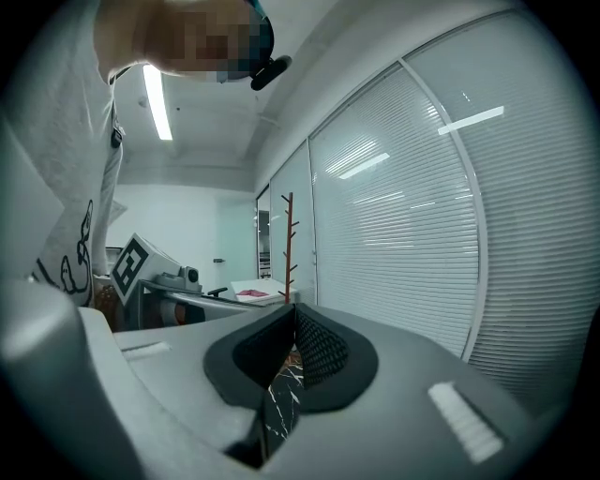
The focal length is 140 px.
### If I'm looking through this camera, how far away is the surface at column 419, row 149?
0.53 m

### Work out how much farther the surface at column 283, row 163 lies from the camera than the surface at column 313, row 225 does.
0.59 m

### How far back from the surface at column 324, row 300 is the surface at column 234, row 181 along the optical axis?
1.96 m

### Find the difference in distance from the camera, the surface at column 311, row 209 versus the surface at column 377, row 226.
0.53 m

